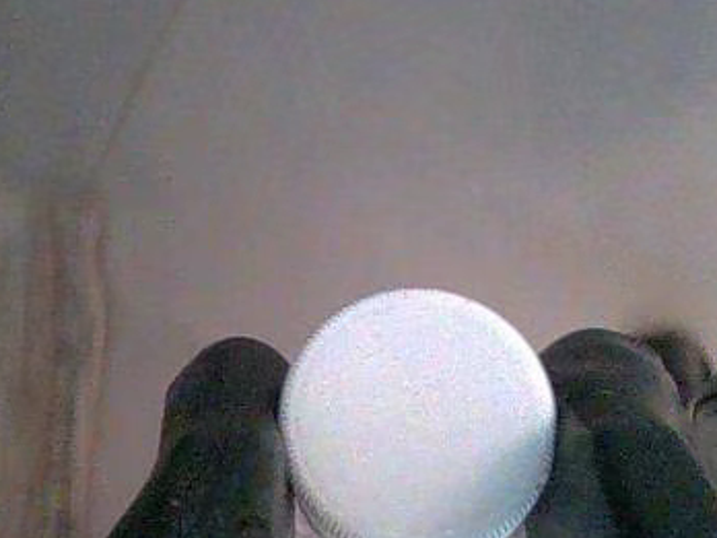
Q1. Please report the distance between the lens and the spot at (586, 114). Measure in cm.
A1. 61.9 centimetres

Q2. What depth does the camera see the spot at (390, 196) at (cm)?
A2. 64.3 centimetres

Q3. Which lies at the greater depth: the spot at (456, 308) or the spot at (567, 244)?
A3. the spot at (567, 244)

